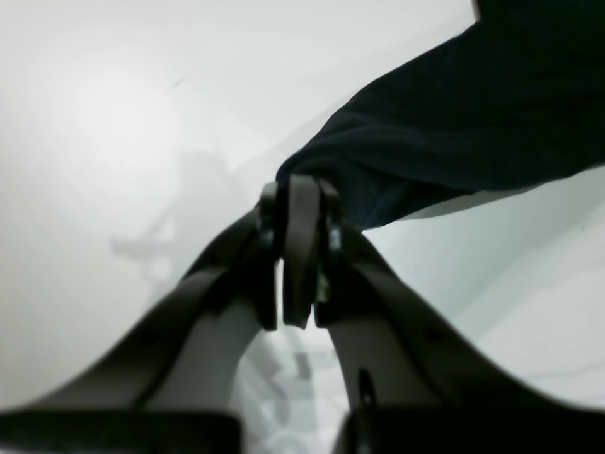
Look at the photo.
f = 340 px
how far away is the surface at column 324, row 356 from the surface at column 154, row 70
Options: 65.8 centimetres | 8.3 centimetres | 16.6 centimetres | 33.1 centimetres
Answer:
33.1 centimetres
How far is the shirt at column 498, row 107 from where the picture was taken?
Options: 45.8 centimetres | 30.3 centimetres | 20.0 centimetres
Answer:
30.3 centimetres
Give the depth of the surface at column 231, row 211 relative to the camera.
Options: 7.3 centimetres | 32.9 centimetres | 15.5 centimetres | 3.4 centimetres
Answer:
32.9 centimetres
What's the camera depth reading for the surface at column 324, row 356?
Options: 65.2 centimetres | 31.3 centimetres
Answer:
31.3 centimetres
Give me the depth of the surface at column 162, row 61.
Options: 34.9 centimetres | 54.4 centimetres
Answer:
34.9 centimetres
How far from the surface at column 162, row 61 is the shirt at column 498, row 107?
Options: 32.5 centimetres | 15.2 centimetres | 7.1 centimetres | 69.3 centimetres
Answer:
32.5 centimetres
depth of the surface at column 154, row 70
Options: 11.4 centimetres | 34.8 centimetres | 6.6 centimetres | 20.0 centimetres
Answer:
34.8 centimetres
